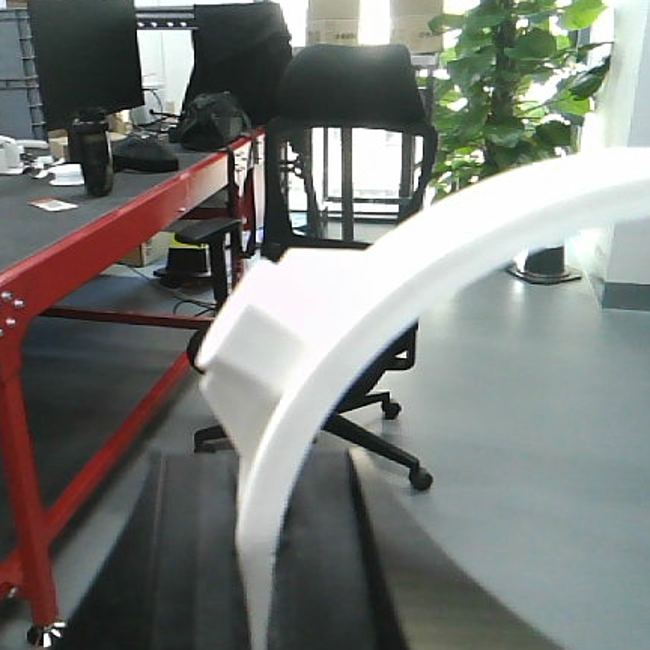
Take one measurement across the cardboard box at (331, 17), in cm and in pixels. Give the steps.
True size: about 21.6 cm
Edge pixels: (307, 17), (358, 17)
Size in pixels = 358 - 307 = 51 px
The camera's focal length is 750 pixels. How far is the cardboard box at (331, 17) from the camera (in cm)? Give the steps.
Depth = focal length * true size / size in pixels = 750 * 21.6 / 51 = 317.6 cm
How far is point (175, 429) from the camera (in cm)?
216.2
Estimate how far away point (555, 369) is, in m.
2.380
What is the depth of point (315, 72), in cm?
192.2
